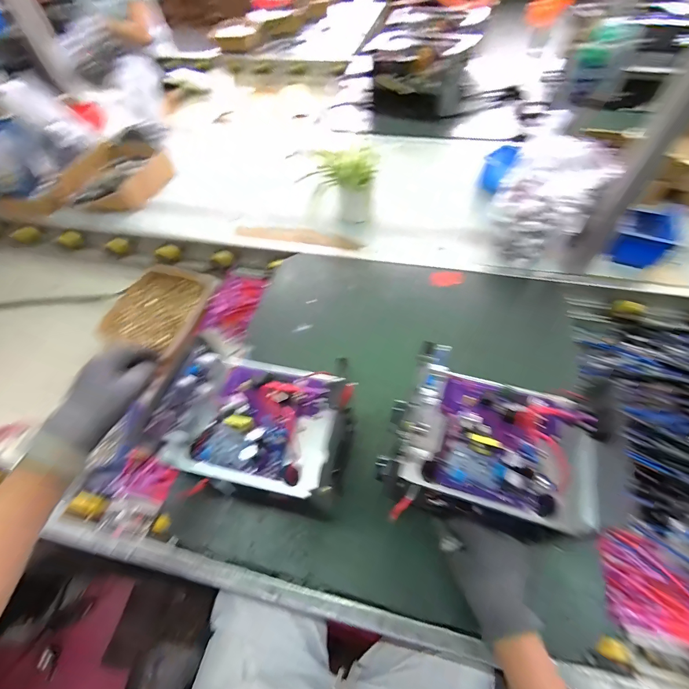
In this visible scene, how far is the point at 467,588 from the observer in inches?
16.00

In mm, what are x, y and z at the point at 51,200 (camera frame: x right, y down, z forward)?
(-821, -403, 981)

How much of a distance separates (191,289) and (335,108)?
0.82 m

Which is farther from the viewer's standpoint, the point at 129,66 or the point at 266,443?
the point at 129,66

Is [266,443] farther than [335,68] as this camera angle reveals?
No

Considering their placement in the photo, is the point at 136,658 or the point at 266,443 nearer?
the point at 266,443

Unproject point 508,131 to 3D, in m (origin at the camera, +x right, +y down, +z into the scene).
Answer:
(0.510, -0.662, 1.087)

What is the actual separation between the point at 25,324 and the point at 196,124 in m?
0.81

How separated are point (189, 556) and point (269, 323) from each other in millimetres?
402

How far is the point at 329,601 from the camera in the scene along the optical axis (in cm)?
44.1

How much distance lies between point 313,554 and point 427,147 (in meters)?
1.01

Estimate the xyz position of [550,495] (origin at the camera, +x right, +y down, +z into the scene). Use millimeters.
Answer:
(218, 159, 370)

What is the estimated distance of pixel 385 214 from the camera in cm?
81.5

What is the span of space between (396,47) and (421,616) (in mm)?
1392

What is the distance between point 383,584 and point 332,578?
0.219 feet

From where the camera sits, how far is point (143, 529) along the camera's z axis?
1.799 feet

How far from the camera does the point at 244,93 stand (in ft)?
4.81

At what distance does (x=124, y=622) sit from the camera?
3.241ft

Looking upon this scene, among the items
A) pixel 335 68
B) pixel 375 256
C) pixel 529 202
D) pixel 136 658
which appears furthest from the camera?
pixel 335 68

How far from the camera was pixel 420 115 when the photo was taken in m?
1.09

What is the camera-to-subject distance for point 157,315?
803mm

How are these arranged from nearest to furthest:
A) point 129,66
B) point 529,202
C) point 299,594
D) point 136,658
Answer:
1. point 299,594
2. point 529,202
3. point 136,658
4. point 129,66

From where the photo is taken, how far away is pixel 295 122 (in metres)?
1.35
